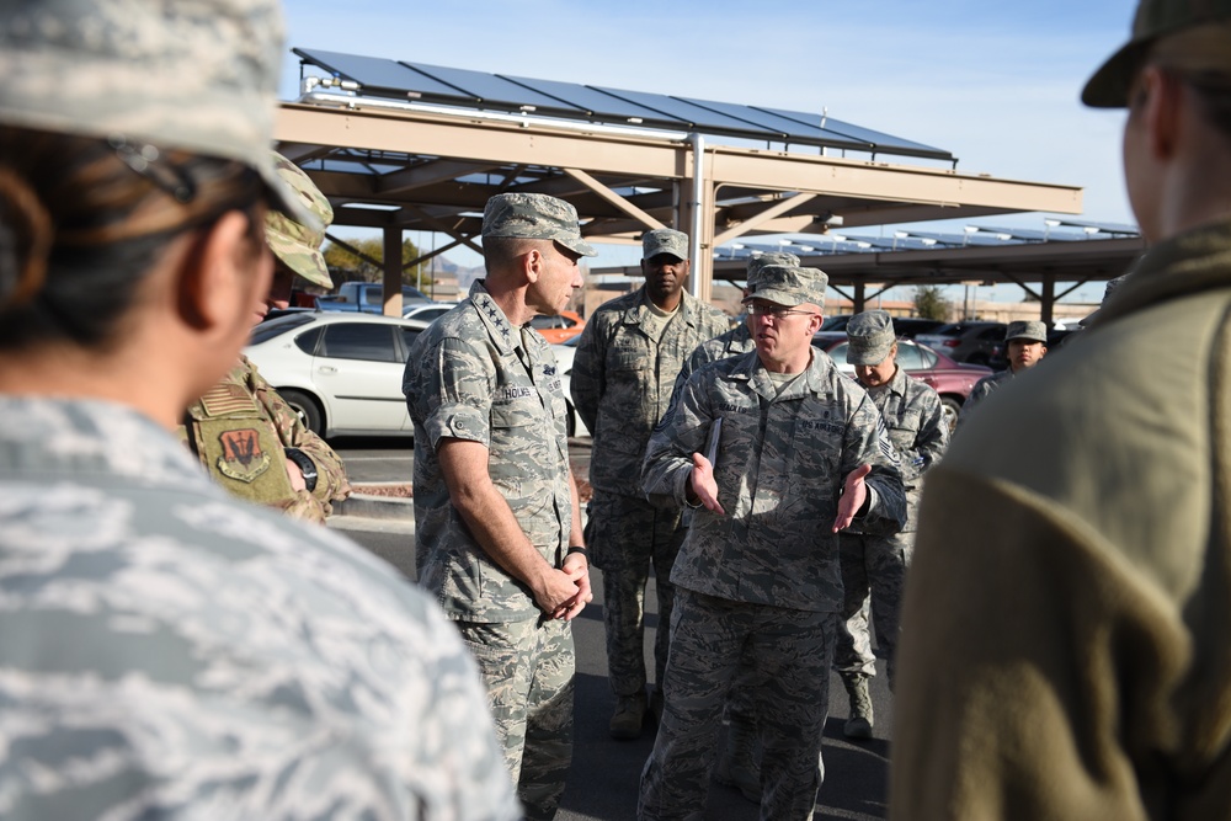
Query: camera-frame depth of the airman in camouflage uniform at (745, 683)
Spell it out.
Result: Four hundred seventy-five centimetres.
